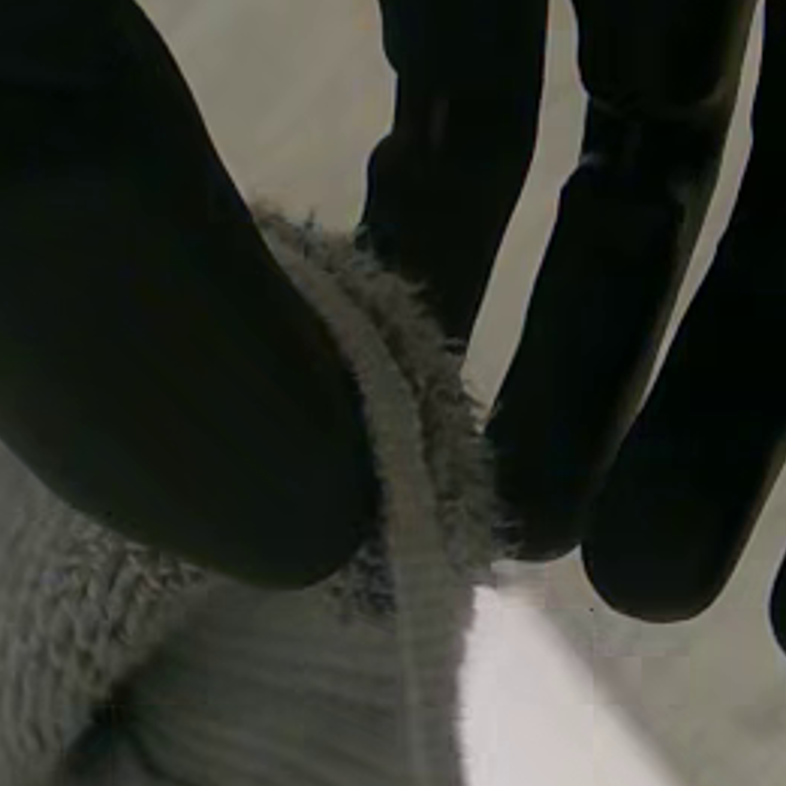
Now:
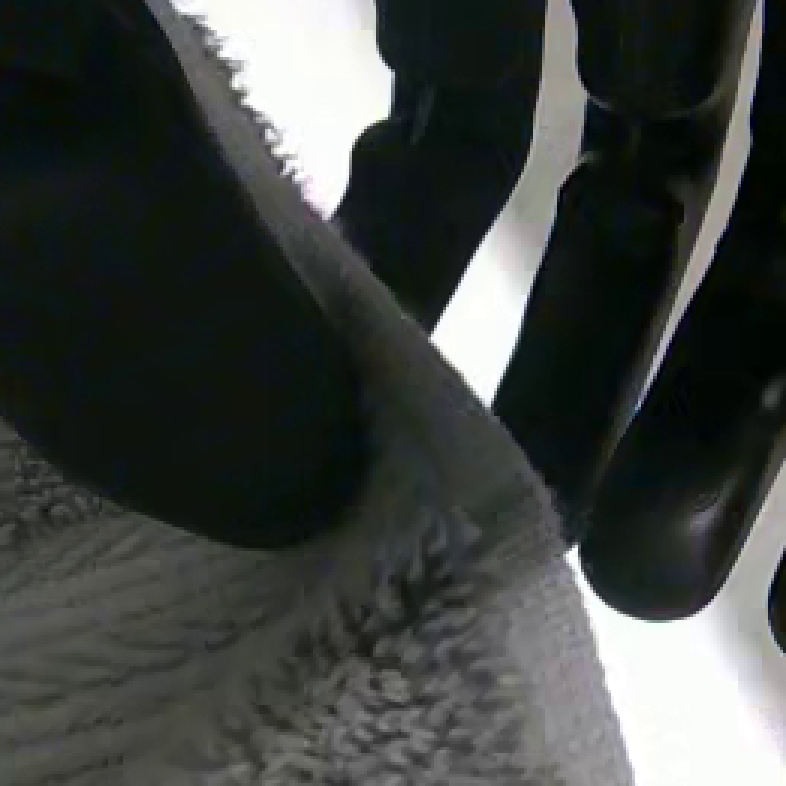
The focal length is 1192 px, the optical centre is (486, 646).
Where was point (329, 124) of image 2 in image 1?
hidden
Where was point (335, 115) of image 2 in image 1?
hidden
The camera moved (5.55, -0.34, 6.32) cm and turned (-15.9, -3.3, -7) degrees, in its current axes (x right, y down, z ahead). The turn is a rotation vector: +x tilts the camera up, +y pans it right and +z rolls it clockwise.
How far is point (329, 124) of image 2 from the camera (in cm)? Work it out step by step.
Same point in image 1: hidden, so can't triangulate
Depth by eye ≈ 54.0 cm
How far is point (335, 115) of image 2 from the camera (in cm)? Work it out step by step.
Same point in image 1: hidden, so can't triangulate
Depth by eye ≈ 54.5 cm
